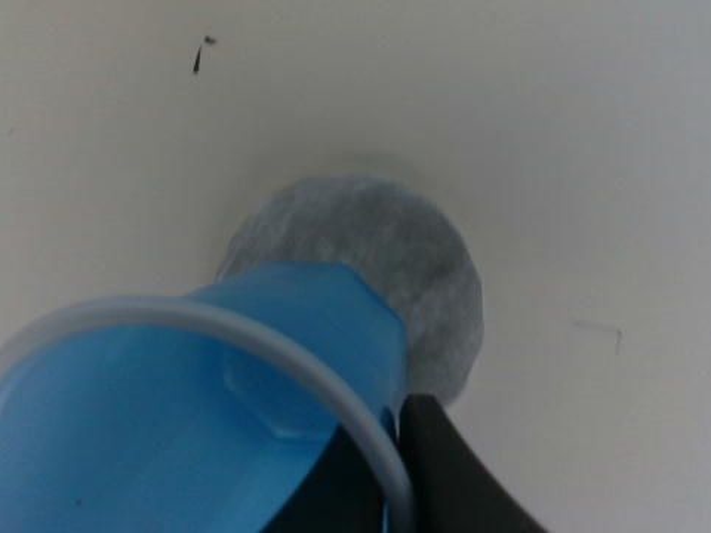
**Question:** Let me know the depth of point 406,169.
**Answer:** 213 mm

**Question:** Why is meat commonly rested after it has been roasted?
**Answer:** Resting allows the juices to redistribute, so that the meat stays moist when it is carved.

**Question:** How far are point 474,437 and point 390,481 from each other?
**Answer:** 119 mm

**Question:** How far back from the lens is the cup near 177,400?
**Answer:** 192 mm

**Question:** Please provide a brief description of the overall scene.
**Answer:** A blue cup with a pale rim is seen at close range above a pale surface. A round grey disc lies on that surface, partly hidden by the cup, and dark gripper parts appear at the bottom edge. A few small dark marks are scattered across the surface.

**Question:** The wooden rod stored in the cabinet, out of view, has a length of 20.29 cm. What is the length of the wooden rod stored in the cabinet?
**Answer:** The wooden rod is 20.29 cm long.

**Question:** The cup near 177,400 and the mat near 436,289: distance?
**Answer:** 84 mm

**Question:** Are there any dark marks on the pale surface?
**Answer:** Yes, there are a few.

